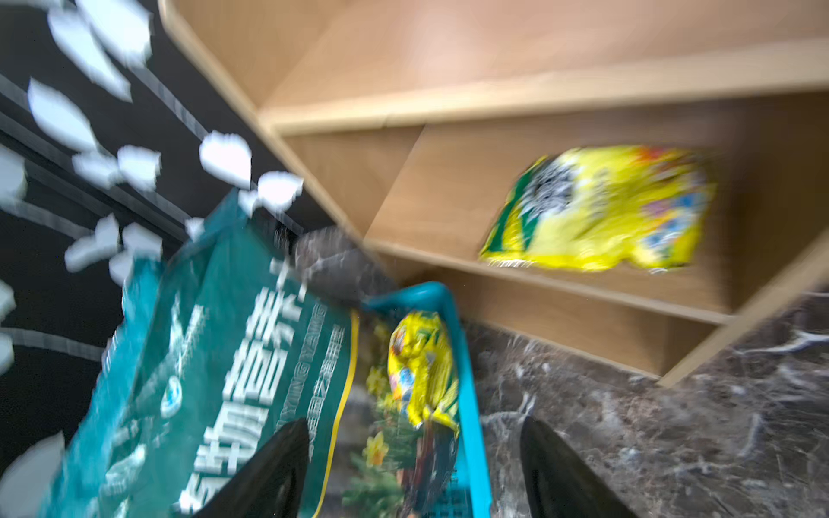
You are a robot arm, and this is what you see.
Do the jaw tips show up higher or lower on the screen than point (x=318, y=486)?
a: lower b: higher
b
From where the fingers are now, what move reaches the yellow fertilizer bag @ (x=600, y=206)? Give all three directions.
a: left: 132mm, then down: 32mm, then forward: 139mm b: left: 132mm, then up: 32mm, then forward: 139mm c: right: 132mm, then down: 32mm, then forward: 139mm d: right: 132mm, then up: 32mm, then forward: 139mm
d
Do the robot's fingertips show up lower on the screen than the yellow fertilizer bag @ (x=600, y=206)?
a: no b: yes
b
